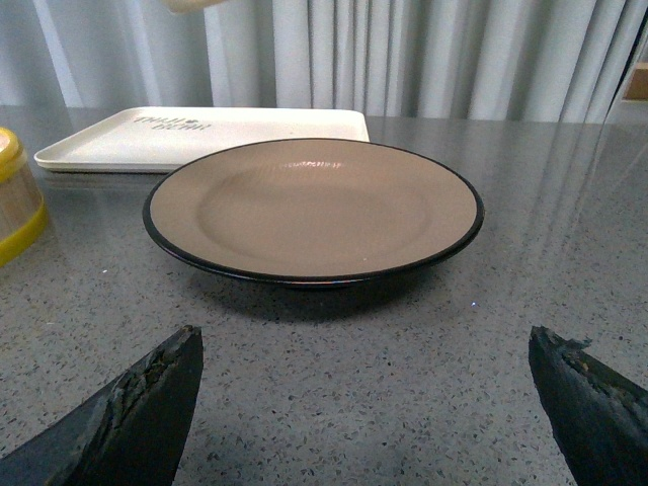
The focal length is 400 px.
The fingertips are 9.0 centimeters off the table.
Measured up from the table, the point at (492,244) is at 0.0 centimeters.
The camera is 16.1 centimeters above the table.
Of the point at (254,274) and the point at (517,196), the point at (254,274) is higher.
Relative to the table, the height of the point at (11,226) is 2.2 centimeters.
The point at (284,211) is 2.0 centimeters above the table.
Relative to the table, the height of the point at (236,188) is 3.5 centimeters.
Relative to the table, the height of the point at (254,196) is 2.7 centimeters.
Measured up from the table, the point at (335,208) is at 2.1 centimeters.
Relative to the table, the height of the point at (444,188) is 4.6 centimeters.
